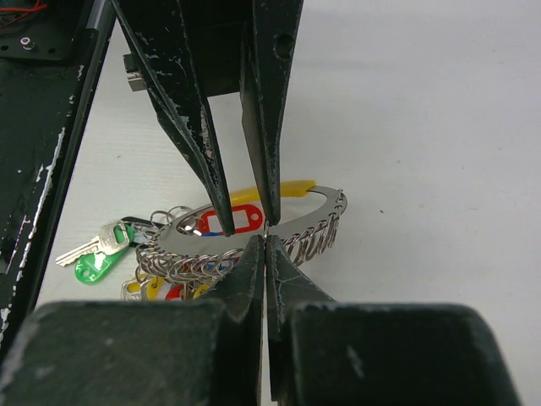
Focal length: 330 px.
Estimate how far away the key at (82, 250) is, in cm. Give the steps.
Physical size ≈ 5.2 cm
Opposite edges: (57, 262), (127, 231)
Size in pixels = √((127 - 57)² + (262 - 231)²) = 77 px
Depth = focal length · physical size / size in pixels = 330 · 5.2 / 77 = 22.3 cm
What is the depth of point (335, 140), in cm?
28.7
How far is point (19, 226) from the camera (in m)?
0.24
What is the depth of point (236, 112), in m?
0.29
